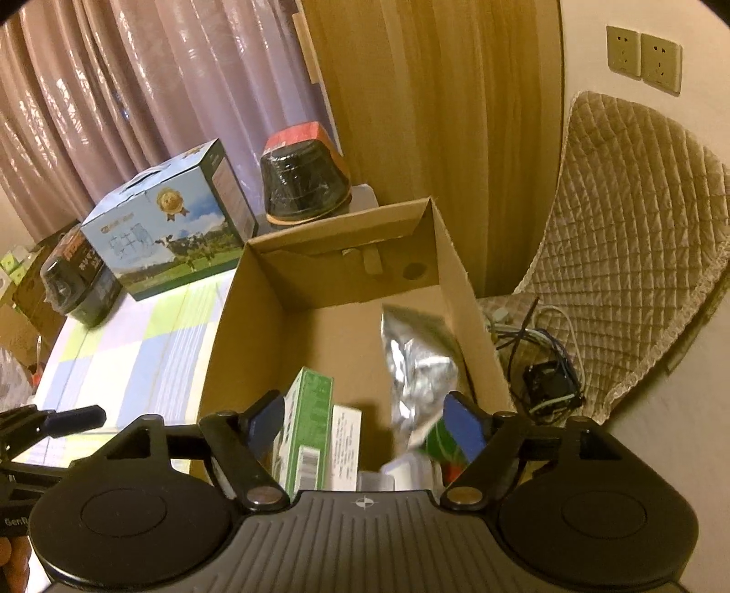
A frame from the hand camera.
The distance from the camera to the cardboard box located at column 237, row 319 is 30.5 cm.
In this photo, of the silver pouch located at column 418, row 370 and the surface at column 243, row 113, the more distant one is the surface at column 243, row 113.
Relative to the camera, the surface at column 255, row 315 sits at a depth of 34.3 cm.
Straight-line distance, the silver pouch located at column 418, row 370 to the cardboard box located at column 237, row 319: 17.1 cm.
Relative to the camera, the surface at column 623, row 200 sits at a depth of 40.5 cm.
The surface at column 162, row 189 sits 40.8 cm from the camera.
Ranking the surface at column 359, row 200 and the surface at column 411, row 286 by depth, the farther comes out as the surface at column 359, row 200.
